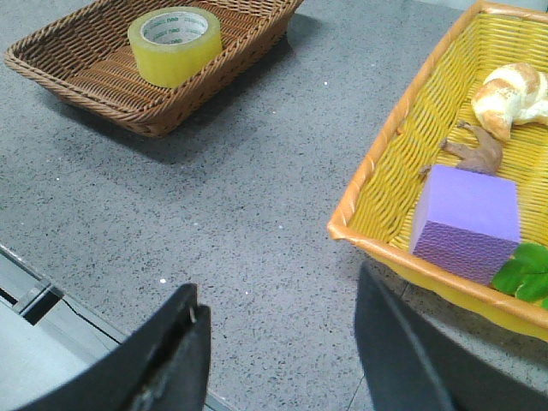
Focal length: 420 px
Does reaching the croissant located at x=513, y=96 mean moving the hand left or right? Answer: Hmm, right.
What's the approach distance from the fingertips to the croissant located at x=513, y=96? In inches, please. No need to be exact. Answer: 13 inches ahead.
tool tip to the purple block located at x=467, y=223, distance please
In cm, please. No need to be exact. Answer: 22 centimeters away.
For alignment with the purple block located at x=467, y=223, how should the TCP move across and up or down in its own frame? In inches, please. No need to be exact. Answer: Move the gripper 5 inches right and 2 inches down.
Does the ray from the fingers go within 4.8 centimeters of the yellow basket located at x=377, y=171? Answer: no
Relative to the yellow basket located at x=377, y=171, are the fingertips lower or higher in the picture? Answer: In the picture, the fingertips appear lower than the yellow basket located at x=377, y=171.
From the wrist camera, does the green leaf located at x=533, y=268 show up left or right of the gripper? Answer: Right!
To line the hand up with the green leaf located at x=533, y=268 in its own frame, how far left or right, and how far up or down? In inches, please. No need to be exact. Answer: The alignment correction needed for the green leaf located at x=533, y=268 in the end effector's frame is 7 inches right and 3 inches down.
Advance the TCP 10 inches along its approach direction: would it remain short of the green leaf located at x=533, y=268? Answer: no
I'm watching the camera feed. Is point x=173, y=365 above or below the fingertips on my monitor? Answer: Point x=173, y=365 appears below the fingertips in the image.
